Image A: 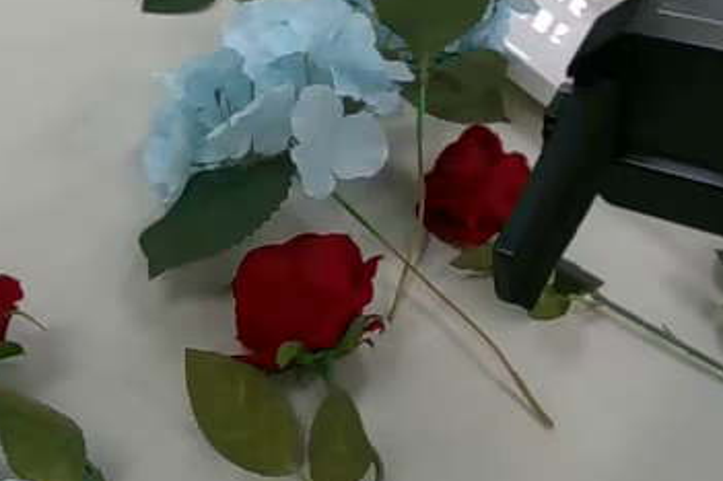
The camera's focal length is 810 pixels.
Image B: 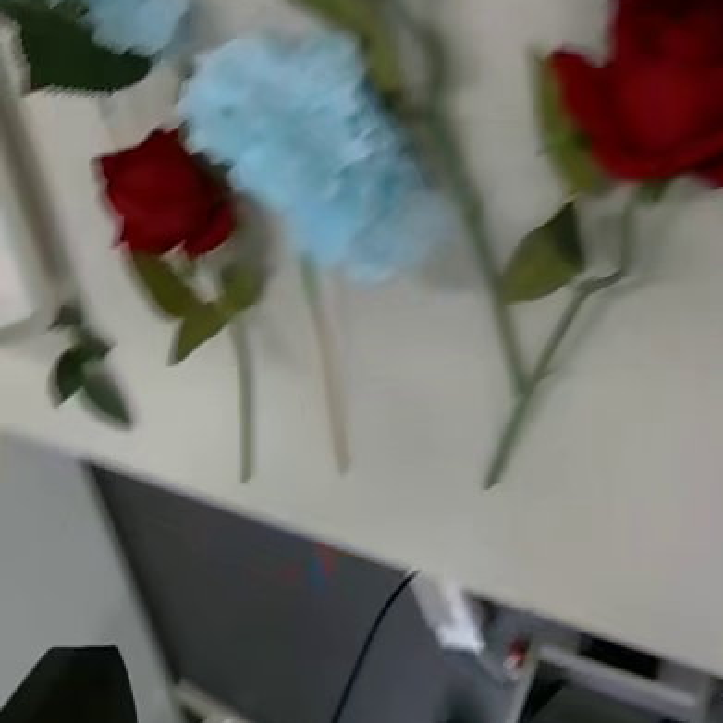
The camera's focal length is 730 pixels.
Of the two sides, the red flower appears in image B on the left.
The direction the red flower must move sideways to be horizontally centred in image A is left.
